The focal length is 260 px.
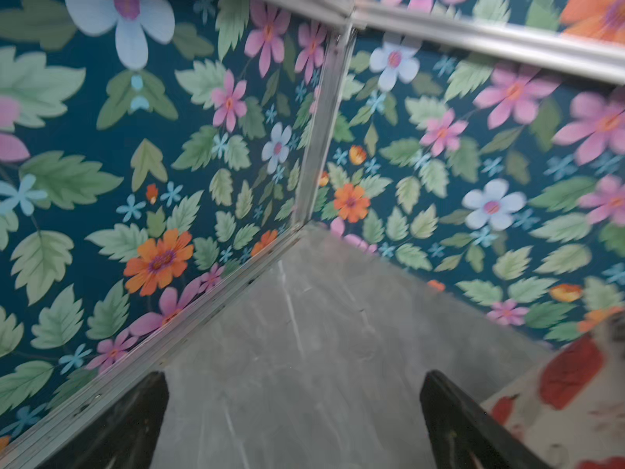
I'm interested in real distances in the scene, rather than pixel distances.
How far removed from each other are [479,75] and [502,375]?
0.442 metres

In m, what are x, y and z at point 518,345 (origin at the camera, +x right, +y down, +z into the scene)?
(0.361, 0.184, 0.481)

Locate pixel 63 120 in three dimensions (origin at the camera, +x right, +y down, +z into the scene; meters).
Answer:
(-0.205, -0.088, 0.204)

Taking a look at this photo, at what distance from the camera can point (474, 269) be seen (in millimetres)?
548

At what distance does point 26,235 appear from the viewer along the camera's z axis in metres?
0.211

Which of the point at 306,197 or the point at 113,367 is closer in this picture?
the point at 113,367

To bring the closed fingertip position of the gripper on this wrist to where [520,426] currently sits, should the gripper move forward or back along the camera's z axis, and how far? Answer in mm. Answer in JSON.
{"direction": "forward", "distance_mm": 140}

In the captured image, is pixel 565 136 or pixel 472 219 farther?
pixel 472 219

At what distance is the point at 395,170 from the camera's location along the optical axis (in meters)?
0.547

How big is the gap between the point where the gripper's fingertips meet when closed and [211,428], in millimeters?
261

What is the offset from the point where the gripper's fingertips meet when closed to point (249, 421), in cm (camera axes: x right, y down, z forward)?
(-6.6, 14.9, 20.0)

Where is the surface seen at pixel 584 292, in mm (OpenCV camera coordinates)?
(467, 93, 479)

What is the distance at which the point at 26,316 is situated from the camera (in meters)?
0.235

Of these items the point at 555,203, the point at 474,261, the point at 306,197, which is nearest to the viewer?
the point at 555,203

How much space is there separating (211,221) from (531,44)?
1.653 ft

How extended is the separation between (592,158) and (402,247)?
31.3 centimetres

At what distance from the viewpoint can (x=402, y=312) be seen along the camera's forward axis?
477mm

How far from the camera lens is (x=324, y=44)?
1.566ft

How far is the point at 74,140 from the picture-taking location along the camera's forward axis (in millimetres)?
216

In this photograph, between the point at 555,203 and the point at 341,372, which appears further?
the point at 555,203

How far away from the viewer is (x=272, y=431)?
0.290 m

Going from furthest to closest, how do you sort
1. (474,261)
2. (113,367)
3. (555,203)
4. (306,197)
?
1. (306,197)
2. (474,261)
3. (555,203)
4. (113,367)

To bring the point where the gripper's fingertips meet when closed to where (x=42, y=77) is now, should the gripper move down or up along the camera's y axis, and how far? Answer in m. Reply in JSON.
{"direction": "up", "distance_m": 0.162}

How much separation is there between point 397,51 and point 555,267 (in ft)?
1.472

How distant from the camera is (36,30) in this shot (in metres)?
0.173

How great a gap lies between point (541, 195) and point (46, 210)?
2.164 ft

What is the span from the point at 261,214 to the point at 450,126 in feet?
1.234
